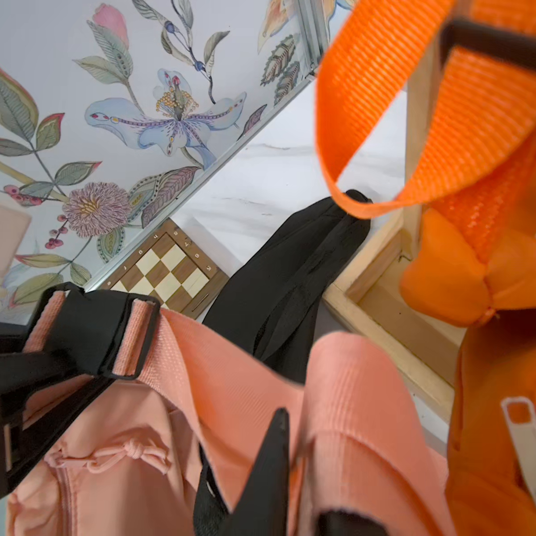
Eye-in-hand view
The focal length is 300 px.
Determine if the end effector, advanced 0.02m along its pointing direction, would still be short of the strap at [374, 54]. yes
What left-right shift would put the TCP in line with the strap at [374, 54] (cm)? right 2.0cm
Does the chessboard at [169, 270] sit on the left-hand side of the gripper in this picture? yes
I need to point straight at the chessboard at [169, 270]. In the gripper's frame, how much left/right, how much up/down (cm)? left 15.7cm, then down 8.3cm
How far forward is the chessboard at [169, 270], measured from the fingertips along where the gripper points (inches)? 9.7in
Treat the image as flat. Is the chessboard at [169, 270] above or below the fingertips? above
